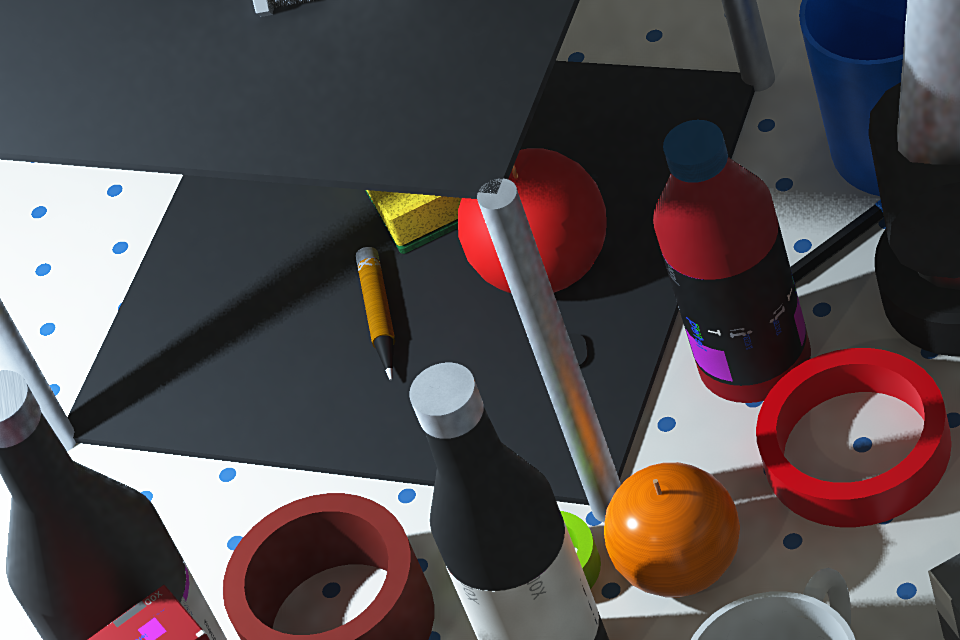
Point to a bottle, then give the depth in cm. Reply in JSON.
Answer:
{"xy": [498, 522], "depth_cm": 142.4}

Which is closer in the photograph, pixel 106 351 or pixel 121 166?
pixel 121 166

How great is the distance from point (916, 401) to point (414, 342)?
0.942ft

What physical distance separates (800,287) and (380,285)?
23.5cm

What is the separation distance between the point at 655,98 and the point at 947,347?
0.871 feet

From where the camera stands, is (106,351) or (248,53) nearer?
(248,53)

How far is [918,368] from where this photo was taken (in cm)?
159.1

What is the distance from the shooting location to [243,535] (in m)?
1.661

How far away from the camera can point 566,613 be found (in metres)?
1.482

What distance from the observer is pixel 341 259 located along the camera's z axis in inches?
69.50

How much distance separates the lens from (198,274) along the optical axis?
1.785 meters

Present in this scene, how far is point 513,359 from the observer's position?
1.686m

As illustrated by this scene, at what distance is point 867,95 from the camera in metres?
1.640

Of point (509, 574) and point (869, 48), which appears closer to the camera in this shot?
point (509, 574)

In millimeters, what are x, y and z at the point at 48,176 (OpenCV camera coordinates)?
(-261, -87, 1876)

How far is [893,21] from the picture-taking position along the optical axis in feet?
5.614

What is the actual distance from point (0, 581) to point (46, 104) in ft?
0.946

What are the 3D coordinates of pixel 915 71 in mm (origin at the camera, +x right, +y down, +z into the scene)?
(211, -120, 1501)
